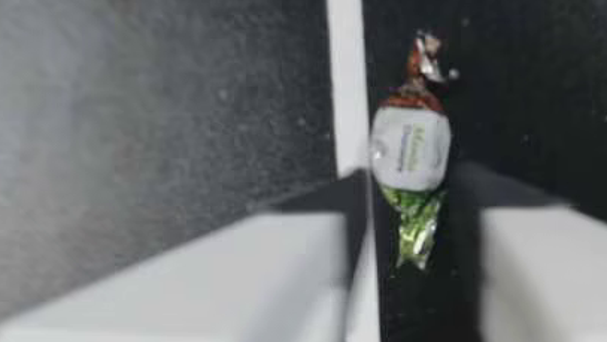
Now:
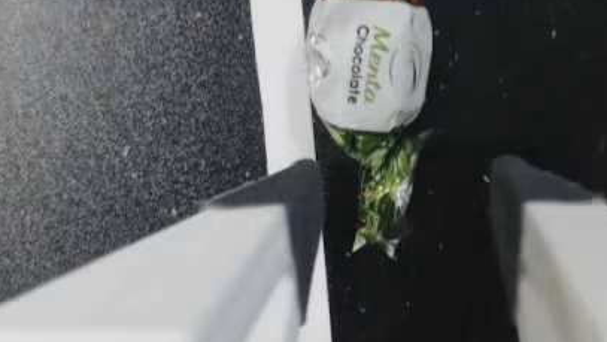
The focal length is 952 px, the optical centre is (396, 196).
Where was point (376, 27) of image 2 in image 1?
[415, 126]
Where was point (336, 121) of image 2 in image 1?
[388, 183]
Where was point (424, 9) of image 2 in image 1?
[445, 117]
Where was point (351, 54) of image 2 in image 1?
[399, 142]
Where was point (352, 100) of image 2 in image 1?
[399, 170]
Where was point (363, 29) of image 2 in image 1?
[407, 127]
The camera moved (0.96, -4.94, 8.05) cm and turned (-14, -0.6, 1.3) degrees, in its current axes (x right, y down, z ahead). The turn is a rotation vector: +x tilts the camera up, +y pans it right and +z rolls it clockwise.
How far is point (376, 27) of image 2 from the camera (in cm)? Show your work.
In image 1: (415, 126)
Lens distortion: small
Corrected for the turn = (415, 126) rotated by (14, 0.6, -1.3) degrees = (422, -118)
Parallax in y = -118 - 27 = -145 px
Pixels from centre = -118 - 196 = -314 px
Depth = (focal length * move down - pixels from centre * move ahead) / parallax = (952 * (-4.94) - (-314) * 8.05) / (-145) = (-4702.88 - (-2527.7)) / (-145) = -2175.18 / (-145) = 15.0 cm
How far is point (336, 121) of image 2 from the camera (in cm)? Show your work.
In image 1: (388, 183)
Lens distortion: small
Corrected for the turn = (388, 183) rotated by (14, 0.6, -1.3) degrees = (395, -55)
Parallax in y = -55 - 121 = -176 px
Pixels from centre = -55 - 196 = -251 px
Depth = (focal length * move down - pixels from centre * move ahead) / parallax = (952 * (-4.94) - (-251) * 8.05) / (-176) = (-4702.88 - (-2020.55)) / (-176) = -2682.33 / (-176) = 15.2 cm
